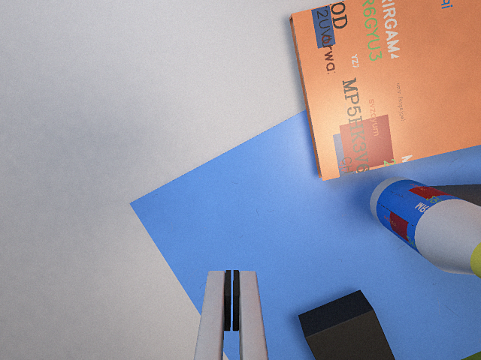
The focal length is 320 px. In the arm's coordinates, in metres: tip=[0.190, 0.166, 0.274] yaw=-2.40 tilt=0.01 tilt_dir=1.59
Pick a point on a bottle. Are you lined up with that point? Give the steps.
Bottle: at (431, 223)
Spot straight below the gripper: (235, 184)
Gap right in the image ≈ 0.138 m
Gap up in the image ≈ -0.005 m
Image right, in the arm's axes = (cos(yaw), sin(yaw)) = (cos(-2.40), sin(-2.40)) = (-0.737, -0.675)
Image up, in the arm's axes = (-sin(yaw), cos(yaw)) = (0.675, -0.737)
Move = gap right × image right + gap up × image up = 0.138 × (-0.737, -0.675) + (-0.005) × (0.675, -0.737) = (-0.105, -0.089) m
Goal = tip + move = (0.190, 0.166) + (-0.105, -0.089) = (0.085, 0.077) m
Length of the move = √((-0.105)² + (-0.089)²) = 0.138 m
Lined up (within 0.02 m)? 0.138 ≥ 0.02, so no
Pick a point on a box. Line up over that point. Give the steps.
Box: at (346, 331)
Spot straight below the gripper: (235, 184)
Gap right in the image ≈ 0.110 m
Gap up in the image ≈ -0.136 m
Image right, in the arm's axes = (cos(yaw), sin(yaw)) = (cos(-2.40), sin(-2.40)) = (-0.737, -0.675)
Image up, in the arm's axes = (-sin(yaw), cos(yaw)) = (0.675, -0.737)
Move = gap right × image right + gap up × image up = 0.110 × (-0.737, -0.675) + (-0.136) × (0.675, -0.737) = (-0.173, 0.026) m
Goal = tip + move = (0.190, 0.166) + (-0.173, 0.026) = (0.017, 0.192) m
Length of the move = √((-0.173)² + 0.026²) = 0.175 m
Already lined up (within 0.02 m)? 0.175 ≥ 0.02, so no
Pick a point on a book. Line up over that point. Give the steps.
Book: at (388, 80)
Spot straight below the gripper: (235, 184)
Gap right in the image ≈ 0.134 m
Gap up in the image ≈ 0.099 m
Image right, in the arm's axes = (cos(yaw), sin(yaw)) = (cos(-2.40), sin(-2.40)) = (-0.737, -0.675)
Image up, in the arm's axes = (-sin(yaw), cos(yaw)) = (0.675, -0.737)
Move = gap right × image right + gap up × image up = 0.134 × (-0.737, -0.675) + 0.099 × (0.675, -0.737) = (-0.032, -0.163) m
Goal = tip + move = (0.190, 0.166) + (-0.032, -0.163) = (0.158, 0.003) m
Length of the move = √((-0.032)² + (-0.163)²) = 0.166 m
Already lined up (within 0.02 m)? 0.166 ≥ 0.02, so no
